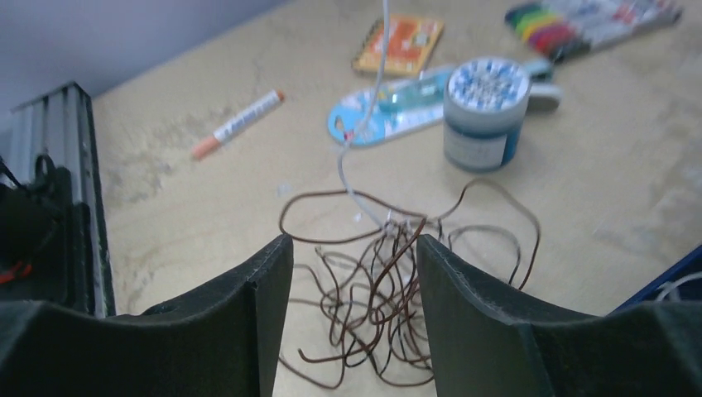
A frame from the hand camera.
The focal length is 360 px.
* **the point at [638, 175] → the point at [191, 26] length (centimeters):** 62.2
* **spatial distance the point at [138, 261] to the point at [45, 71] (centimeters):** 39.4
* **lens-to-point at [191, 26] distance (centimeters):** 56.7
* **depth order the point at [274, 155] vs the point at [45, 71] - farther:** point at [45, 71]
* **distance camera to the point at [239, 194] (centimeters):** 36.0
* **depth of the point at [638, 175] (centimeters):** 28.4
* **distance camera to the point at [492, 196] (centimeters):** 30.1
